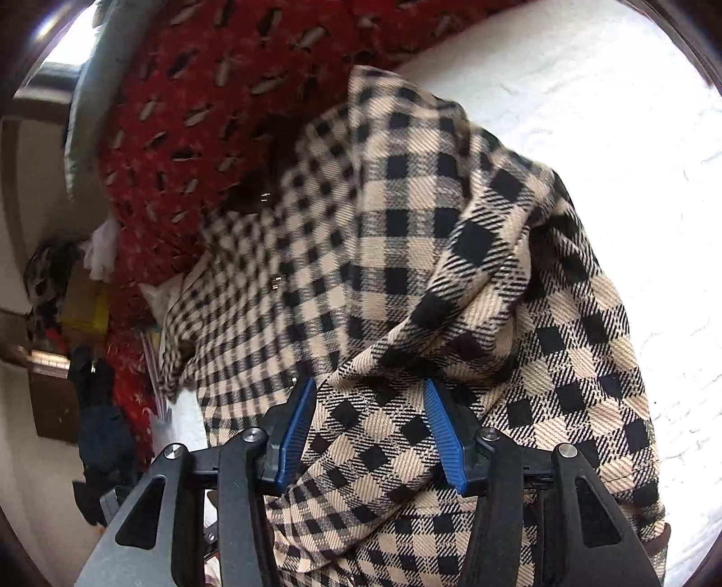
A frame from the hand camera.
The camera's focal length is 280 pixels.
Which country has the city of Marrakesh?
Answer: Morocco
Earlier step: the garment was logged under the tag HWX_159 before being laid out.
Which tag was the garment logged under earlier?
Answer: HWX_159
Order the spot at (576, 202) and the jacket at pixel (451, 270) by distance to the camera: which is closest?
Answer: The jacket at pixel (451, 270)
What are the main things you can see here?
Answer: A checked garment, red patterned fabric, a white surface and gripper jaws
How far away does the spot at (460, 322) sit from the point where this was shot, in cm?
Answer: Approx. 10.0 cm
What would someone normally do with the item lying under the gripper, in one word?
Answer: Wear
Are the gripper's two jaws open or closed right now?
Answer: Open, with a gap between them
